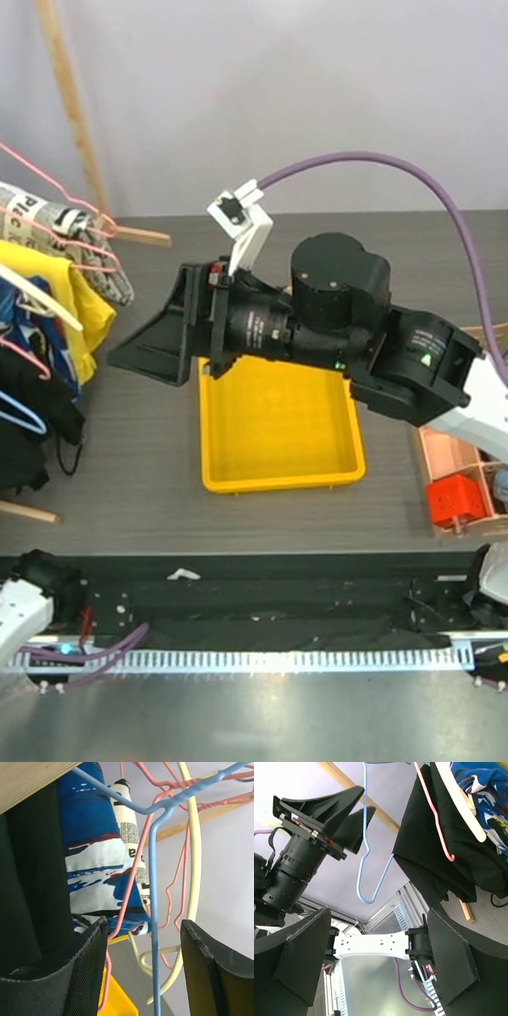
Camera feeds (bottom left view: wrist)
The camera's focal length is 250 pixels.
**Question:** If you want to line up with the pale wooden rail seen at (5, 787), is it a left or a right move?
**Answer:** Left.

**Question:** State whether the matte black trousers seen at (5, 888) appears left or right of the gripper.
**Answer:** Left.

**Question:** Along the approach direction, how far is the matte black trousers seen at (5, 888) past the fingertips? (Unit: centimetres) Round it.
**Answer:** 5 centimetres.

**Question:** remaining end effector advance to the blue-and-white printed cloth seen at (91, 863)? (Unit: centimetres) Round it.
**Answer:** 12 centimetres.

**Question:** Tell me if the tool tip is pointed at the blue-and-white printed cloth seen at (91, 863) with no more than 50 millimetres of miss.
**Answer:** No.

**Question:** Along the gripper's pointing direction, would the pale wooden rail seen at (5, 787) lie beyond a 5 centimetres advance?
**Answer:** No.

